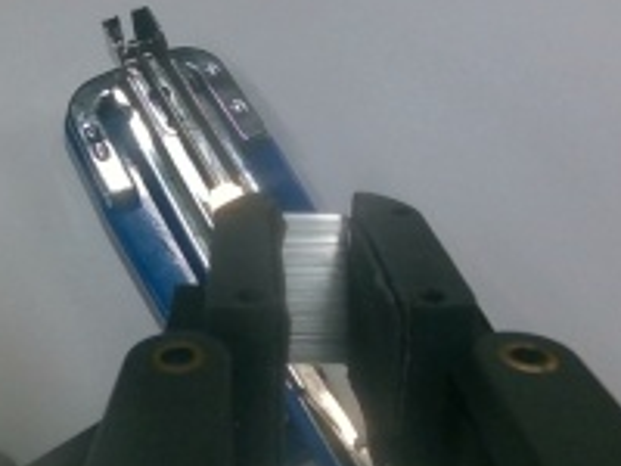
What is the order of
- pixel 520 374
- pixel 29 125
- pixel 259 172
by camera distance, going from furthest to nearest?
pixel 29 125
pixel 259 172
pixel 520 374

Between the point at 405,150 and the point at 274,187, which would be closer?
the point at 274,187

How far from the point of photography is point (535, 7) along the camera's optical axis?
0.852ft

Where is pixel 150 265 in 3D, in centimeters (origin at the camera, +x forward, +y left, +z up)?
(18.6, 4.5, -0.9)

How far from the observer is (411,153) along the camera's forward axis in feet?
0.73

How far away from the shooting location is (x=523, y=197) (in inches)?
8.51

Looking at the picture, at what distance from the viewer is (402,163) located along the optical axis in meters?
0.22

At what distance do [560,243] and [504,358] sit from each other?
147 mm

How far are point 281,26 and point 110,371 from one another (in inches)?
5.56

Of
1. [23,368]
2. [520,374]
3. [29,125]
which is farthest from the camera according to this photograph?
[29,125]

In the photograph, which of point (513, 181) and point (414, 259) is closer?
point (414, 259)

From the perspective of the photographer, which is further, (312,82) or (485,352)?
(312,82)

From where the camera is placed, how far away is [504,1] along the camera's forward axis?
10.29 inches

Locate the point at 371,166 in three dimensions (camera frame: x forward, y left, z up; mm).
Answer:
(220, -19, 22)

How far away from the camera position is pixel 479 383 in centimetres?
7.0

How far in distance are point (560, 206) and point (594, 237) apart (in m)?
0.01

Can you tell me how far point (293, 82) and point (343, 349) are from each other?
0.489ft

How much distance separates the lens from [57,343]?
0.601ft

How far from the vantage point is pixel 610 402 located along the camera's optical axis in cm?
6.6

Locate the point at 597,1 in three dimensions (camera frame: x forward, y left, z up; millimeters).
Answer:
(263, -109, 88)

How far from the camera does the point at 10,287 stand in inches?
7.50

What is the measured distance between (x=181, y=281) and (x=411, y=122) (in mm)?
97
